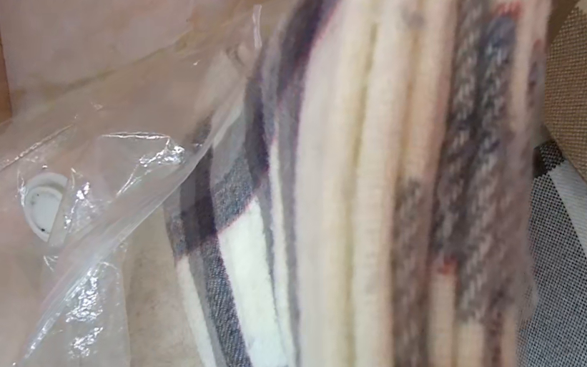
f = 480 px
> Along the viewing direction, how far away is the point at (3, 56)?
58.6 centimetres.
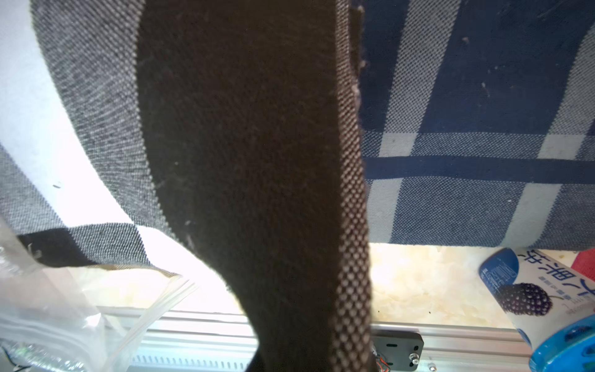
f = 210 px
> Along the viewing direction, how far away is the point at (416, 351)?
30.0 centimetres.
